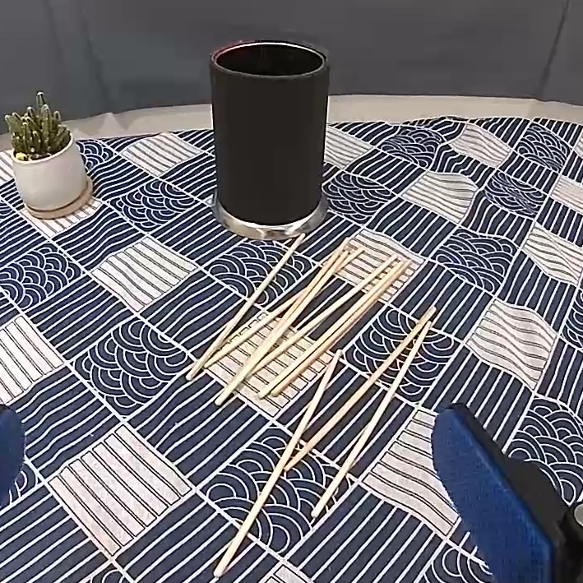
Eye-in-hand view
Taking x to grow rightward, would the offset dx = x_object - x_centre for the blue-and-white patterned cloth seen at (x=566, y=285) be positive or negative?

positive

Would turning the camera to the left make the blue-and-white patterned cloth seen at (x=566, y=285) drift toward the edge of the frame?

yes

